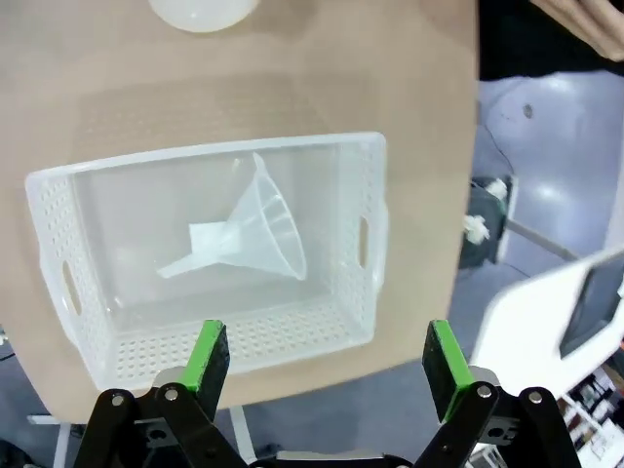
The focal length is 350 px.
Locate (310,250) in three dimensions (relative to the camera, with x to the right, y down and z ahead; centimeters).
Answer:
(-0.4, 1.1, 37.9)

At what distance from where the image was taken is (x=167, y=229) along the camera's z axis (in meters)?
0.32

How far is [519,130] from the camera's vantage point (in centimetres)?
156.3

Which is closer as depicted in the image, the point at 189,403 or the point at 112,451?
the point at 112,451

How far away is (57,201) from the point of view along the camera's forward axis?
237mm

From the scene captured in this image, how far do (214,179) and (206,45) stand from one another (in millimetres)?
125

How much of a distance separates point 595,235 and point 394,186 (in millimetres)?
2930

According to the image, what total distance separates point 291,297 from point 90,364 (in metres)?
0.23

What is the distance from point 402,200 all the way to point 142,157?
0.926 feet

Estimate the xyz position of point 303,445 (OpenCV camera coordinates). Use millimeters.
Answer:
(-61, 1220, 1854)

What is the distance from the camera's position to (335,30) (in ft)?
0.98

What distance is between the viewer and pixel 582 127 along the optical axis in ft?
5.83

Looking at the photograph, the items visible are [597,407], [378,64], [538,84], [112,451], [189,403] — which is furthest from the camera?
[597,407]

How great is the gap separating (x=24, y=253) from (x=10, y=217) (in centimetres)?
3.9

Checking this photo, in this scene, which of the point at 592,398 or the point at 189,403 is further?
the point at 592,398

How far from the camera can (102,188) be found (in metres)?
0.28

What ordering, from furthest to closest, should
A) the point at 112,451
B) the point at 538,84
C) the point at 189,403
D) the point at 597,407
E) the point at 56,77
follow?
the point at 597,407 → the point at 538,84 → the point at 56,77 → the point at 189,403 → the point at 112,451

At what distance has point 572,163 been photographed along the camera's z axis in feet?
6.06

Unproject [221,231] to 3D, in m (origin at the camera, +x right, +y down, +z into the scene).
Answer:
(-0.090, -0.008, 0.338)

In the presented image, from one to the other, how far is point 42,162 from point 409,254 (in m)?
0.42

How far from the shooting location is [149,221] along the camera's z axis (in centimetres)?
30.8

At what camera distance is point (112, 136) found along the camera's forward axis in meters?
0.27

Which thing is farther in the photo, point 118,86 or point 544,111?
point 544,111
